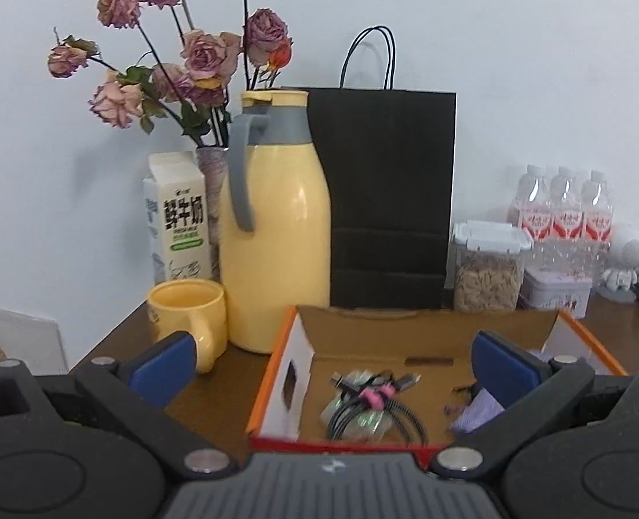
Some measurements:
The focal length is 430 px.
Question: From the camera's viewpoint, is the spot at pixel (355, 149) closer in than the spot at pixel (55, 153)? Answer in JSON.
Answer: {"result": true}

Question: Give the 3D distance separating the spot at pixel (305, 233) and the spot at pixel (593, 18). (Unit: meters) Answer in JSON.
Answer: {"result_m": 0.640}

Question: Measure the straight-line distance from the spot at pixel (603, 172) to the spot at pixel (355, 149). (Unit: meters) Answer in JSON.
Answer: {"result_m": 0.466}

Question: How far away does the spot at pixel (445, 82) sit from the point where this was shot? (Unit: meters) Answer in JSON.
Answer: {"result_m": 0.641}

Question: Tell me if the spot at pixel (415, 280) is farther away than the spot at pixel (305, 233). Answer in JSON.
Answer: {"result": true}

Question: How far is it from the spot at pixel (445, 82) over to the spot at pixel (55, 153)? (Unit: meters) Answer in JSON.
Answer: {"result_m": 0.766}

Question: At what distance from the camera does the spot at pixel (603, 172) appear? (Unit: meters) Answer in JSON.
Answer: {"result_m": 0.648}

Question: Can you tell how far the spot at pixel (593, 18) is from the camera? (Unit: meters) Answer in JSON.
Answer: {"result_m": 0.564}

